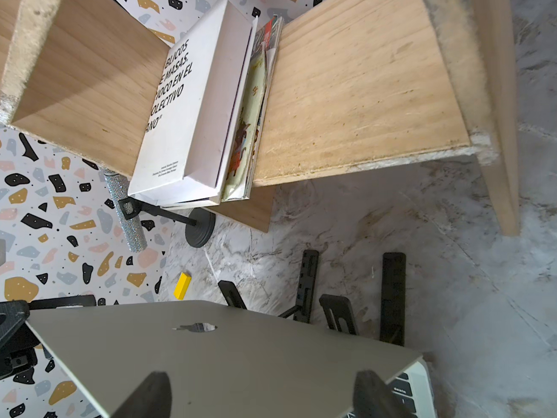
camera to the spot at x=344, y=15 distance pls
(in cm) No need to be exact. Return JSON. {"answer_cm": 31}
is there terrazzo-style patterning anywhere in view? Yes, there's a white surface with multicoloured terrazzo-style chips on the left.
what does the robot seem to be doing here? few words Possibly handling books on a shelf
What's the camera depth reading for the black folding stand seen at x=392, y=295? (in cm) No need to be exact. Return JSON. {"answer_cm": 39}
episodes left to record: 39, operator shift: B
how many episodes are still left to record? 39 episodes
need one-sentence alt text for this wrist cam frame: A gripper camera view of a wooden shelf holding a few books, with black stands and a marble-look surface nearby.
i need the depth for the spot seen at x=199, y=230
(in cm) No need to be exact. Return JSON. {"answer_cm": 72}
How far does the spot at x=408, y=93 lie from the point of view of this shot? (in cm) No need to be exact. Return JSON. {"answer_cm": 23}
